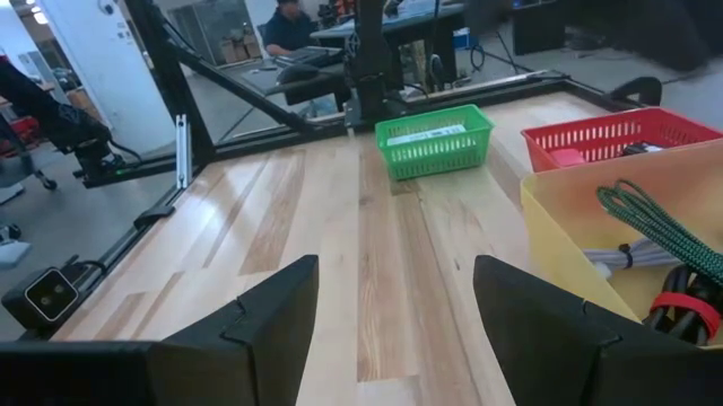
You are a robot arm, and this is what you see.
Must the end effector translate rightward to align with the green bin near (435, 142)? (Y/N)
Y.

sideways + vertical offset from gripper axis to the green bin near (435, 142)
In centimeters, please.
Right 8.2 cm / down 3.5 cm.

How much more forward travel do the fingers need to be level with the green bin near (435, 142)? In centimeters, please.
~37.7 cm.

